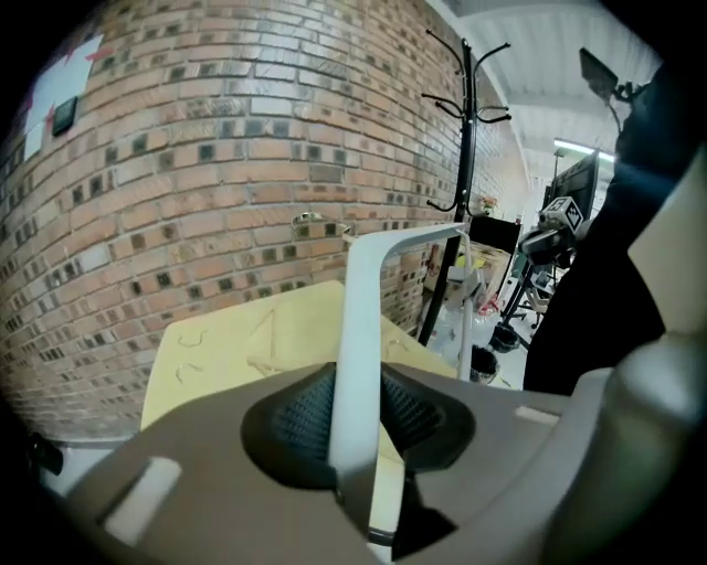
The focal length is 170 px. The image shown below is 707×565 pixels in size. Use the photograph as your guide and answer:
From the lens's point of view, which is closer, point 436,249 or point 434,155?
point 434,155

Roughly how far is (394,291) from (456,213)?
21.51 inches

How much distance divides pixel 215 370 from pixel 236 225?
0.362 meters

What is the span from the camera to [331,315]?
459mm

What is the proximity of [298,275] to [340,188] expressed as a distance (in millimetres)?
332

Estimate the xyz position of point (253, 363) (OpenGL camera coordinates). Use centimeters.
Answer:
(-20.1, -16.9, -29.1)

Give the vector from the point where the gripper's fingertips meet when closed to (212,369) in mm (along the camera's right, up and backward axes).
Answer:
(-296, -129, -150)

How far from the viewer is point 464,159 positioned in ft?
1.354

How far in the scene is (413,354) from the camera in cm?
33.5

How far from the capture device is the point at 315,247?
21.95 inches

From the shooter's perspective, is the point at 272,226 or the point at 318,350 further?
the point at 272,226

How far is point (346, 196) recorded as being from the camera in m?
0.542

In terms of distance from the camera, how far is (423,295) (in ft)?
3.904

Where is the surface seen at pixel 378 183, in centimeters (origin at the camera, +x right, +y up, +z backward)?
(10.2, 38.1, -58.8)

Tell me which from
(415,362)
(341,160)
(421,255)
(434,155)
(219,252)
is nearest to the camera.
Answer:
(415,362)

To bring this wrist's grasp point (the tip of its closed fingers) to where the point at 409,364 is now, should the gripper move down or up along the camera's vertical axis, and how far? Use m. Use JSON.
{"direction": "down", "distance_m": 0.118}

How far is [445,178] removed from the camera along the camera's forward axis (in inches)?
31.74

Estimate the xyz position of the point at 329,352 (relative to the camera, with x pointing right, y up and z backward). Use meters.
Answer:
(-0.048, -0.153, -0.339)

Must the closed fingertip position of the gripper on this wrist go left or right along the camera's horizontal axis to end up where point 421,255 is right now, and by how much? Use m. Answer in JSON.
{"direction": "right", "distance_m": 0.414}

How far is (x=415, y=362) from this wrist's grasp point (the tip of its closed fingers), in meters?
0.268

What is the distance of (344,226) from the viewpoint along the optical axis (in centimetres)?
58.7

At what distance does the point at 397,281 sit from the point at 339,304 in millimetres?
508

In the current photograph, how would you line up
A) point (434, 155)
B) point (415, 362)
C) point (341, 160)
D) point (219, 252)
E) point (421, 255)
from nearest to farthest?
point (415, 362) < point (219, 252) < point (341, 160) < point (434, 155) < point (421, 255)

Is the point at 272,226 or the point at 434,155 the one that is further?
the point at 434,155

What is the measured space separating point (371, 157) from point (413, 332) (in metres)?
1.348

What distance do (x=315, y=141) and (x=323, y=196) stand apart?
6.82 inches

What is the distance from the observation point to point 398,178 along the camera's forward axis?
62.9cm
